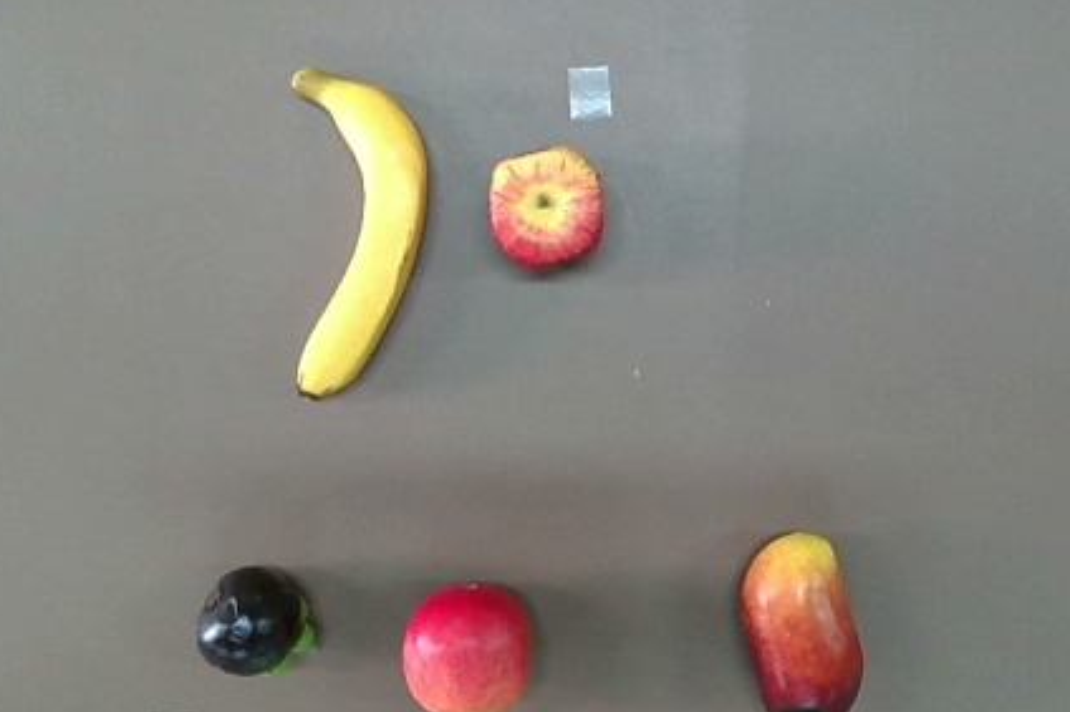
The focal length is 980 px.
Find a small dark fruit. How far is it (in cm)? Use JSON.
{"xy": [256, 619], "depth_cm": 54.7}
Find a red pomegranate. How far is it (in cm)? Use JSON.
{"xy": [468, 652], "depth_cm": 54.4}
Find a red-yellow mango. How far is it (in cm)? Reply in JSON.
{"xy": [801, 624], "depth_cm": 55.4}
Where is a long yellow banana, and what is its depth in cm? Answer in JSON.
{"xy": [372, 228], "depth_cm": 55.2}
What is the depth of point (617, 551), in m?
0.606
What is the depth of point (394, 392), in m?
0.598
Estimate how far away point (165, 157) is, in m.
0.583
